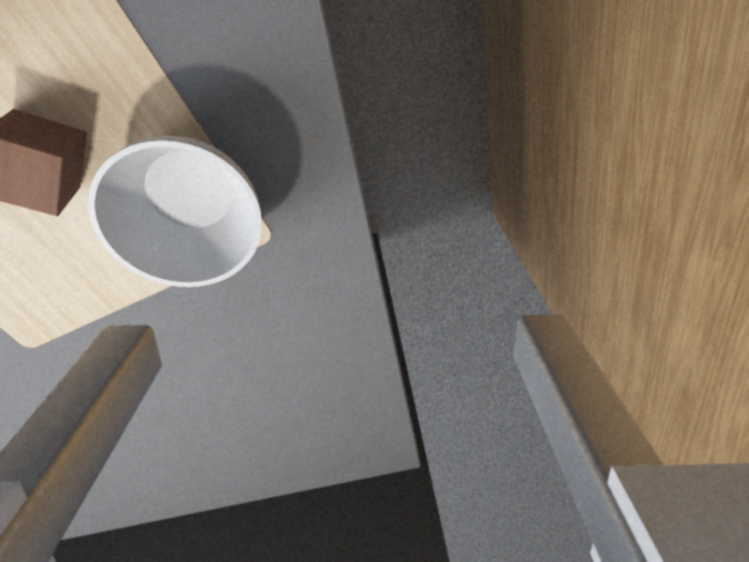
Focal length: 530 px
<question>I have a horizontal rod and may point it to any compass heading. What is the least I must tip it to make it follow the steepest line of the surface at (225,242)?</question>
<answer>59°.</answer>
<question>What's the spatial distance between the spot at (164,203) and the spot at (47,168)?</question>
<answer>9 centimeters.</answer>
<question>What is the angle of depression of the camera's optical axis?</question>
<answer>54°.</answer>
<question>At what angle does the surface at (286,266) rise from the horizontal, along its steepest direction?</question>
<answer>0°.</answer>
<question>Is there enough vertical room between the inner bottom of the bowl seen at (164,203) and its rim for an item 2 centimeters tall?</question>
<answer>Yes.</answer>
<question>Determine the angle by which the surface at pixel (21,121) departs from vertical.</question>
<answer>0°.</answer>
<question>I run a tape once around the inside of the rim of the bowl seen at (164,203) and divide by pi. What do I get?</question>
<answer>12 centimeters.</answer>
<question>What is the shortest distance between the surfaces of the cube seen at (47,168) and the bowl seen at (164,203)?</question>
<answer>2 centimeters.</answer>
